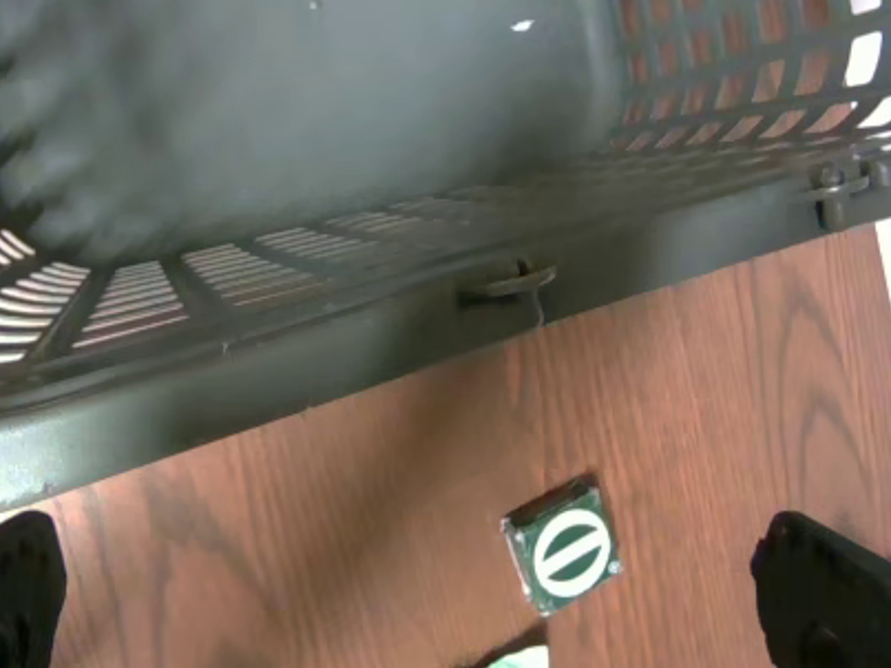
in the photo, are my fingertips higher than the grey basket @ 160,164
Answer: no
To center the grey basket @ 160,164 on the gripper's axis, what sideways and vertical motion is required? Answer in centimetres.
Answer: left by 12.4 centimetres, down by 2.6 centimetres
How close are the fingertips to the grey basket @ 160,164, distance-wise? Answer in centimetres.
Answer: about 31.8 centimetres
